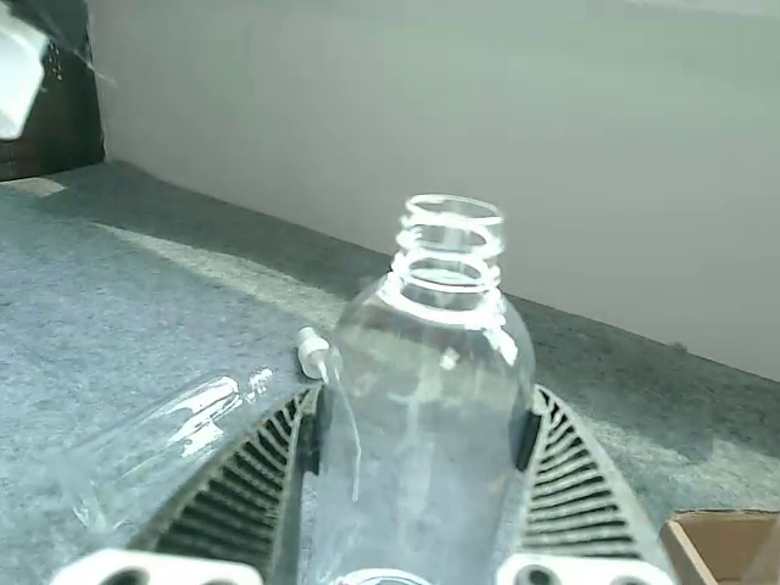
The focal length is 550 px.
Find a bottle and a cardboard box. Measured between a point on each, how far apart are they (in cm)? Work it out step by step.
Bottle: at (427, 396), depth: about 11.0 cm
Cardboard box: at (713, 545), depth: about 24.3 cm
Difference in the image plane: about 16.0 cm
Depth difference = 24.3 - 11.0 = 13.3 cm
Total distance = sqrt(difference in the image plane^2 + depth difference^2) = sqrt(16.0^2 + 13.3^2) = 20.8 cm
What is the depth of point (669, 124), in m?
0.387
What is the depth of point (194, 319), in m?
0.404
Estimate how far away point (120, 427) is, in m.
0.302
